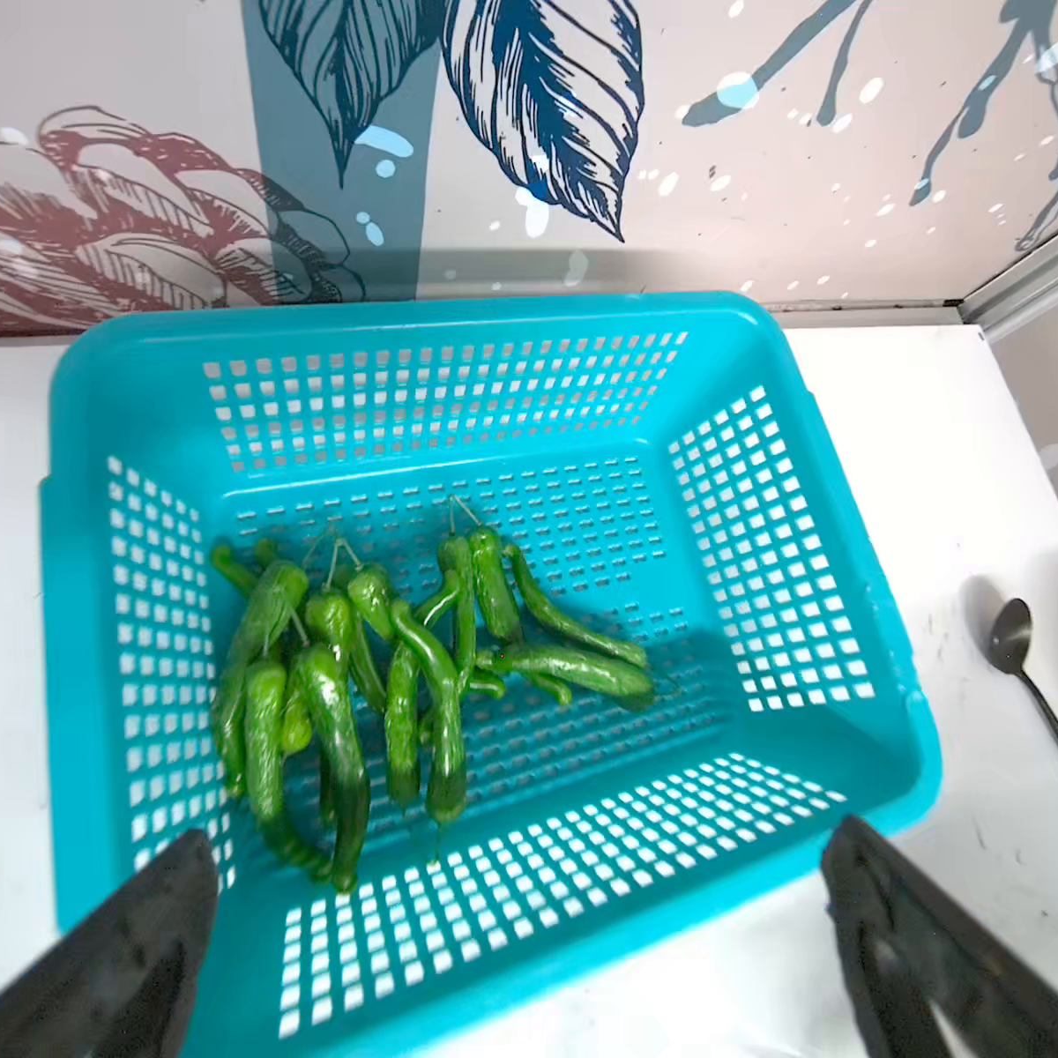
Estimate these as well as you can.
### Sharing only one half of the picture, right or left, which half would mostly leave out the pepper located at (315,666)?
Right

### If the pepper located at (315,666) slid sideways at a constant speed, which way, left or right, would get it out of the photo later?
Right

